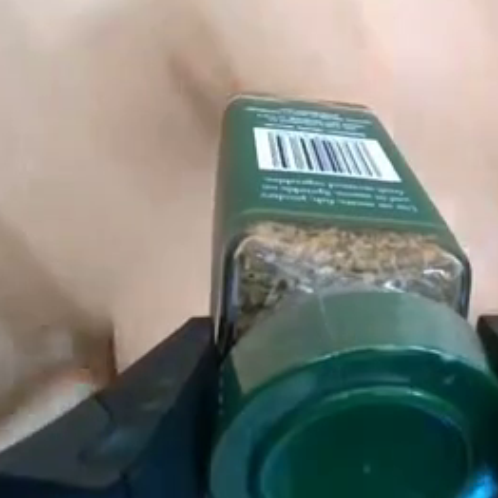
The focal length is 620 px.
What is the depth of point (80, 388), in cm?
22.5
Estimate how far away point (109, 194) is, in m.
0.213
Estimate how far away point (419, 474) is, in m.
0.088
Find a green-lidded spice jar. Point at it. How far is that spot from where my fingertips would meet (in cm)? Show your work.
Where the fingertips would meet: pixel (355, 346), depth ≈ 10.9 cm
Green-lidded spice jar: pixel (341, 335), depth ≈ 8.1 cm
Forward = object depth − fingertip depth = 8.1 − 10.9 = -2.8 cm
Right of the fingertips ≈ -0.5 cm
Down from the fingertips ≈ -0.6 cm
Straight-line distance = √(forward² + right² + down²) = √((-2.8)² + (-0.5)² + (-0.6)²) = 2.9 cm
